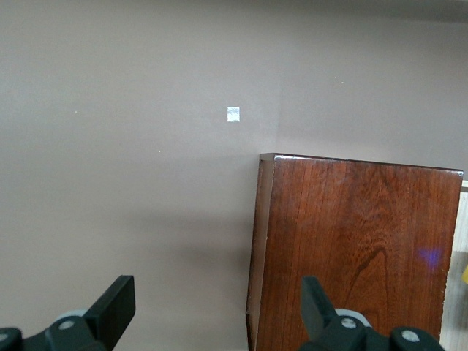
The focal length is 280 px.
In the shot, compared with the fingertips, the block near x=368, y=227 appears higher.
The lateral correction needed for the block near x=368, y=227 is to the right.
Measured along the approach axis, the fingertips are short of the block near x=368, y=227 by 21 cm.
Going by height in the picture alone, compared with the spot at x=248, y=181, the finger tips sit lower.
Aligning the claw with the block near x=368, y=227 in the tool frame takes 19 cm right and 2 cm down.
